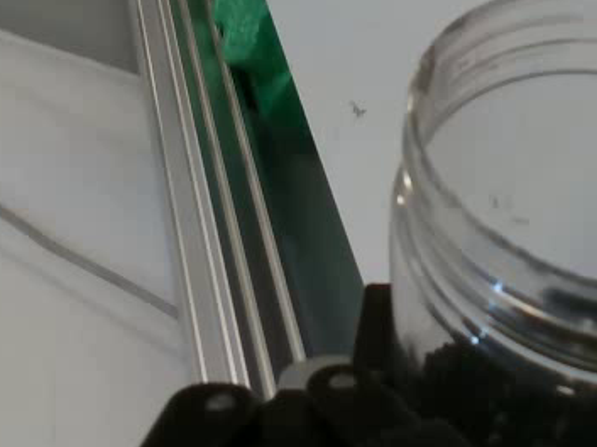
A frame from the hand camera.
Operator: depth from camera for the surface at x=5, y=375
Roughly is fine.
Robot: ~63 cm
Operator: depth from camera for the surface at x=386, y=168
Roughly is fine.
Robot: ~52 cm
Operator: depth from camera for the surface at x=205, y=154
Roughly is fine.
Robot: ~74 cm
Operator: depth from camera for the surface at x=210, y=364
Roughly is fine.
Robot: ~65 cm
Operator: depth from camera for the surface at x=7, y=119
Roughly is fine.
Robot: ~78 cm
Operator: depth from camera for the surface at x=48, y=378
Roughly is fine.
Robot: ~64 cm
